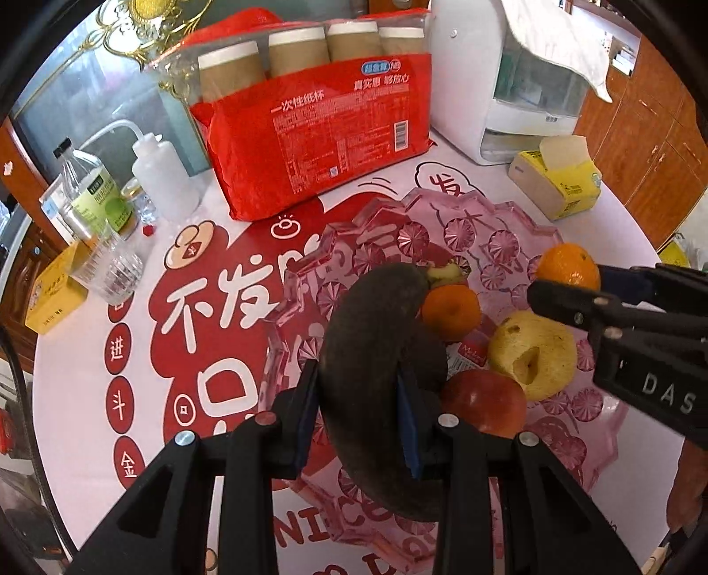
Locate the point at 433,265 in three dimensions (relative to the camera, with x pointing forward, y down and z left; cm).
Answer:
(22.1, -2.9, -6.9)

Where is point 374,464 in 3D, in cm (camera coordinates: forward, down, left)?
(9.3, 6.5, -0.9)

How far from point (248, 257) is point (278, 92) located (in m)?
0.166

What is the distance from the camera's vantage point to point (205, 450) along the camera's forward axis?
66mm

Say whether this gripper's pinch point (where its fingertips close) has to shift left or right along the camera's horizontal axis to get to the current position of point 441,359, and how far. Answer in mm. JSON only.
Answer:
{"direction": "right", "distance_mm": 57}

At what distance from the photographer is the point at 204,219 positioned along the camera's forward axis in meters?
0.298

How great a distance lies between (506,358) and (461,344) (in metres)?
0.051

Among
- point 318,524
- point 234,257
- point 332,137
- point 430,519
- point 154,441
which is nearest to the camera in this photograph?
point 430,519

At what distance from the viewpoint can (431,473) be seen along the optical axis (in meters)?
0.065

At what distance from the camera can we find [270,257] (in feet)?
0.865

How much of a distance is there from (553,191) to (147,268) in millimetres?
519

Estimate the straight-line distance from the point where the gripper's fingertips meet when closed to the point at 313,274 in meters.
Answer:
0.076

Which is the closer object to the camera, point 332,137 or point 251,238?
point 332,137

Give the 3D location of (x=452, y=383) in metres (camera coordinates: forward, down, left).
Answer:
(0.152, 0.051, -0.061)

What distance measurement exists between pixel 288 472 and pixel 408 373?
59 millimetres

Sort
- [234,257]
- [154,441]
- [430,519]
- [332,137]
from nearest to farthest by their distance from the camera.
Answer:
[430,519] → [154,441] → [332,137] → [234,257]

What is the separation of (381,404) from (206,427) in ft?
0.572

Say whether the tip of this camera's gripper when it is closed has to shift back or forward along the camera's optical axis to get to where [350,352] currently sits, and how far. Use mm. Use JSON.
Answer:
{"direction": "back", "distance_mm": 25}

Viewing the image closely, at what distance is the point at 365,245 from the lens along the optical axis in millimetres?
199

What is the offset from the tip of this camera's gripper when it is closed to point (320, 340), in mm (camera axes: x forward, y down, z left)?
(43, -9, 20)

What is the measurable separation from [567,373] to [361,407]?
149mm

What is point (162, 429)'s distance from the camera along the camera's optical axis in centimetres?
18.4

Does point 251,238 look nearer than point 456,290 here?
No

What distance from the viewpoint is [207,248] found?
275 mm

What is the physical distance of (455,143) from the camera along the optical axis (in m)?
0.325

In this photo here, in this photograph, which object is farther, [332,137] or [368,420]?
[332,137]

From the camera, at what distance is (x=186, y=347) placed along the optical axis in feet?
0.726
